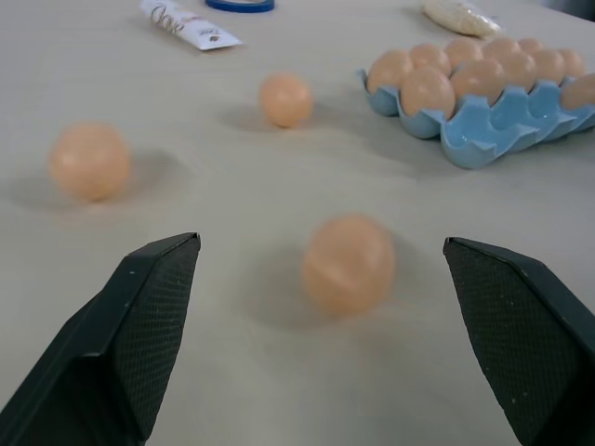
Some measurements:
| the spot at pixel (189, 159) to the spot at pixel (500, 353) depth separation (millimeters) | 162 |
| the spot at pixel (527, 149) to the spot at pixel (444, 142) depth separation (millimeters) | 38 |
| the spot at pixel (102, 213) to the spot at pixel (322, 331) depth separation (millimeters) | 44 |
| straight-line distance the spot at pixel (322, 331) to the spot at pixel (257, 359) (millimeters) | 28 |
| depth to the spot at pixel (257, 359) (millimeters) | 133 |
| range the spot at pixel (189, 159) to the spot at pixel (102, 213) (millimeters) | 68 |
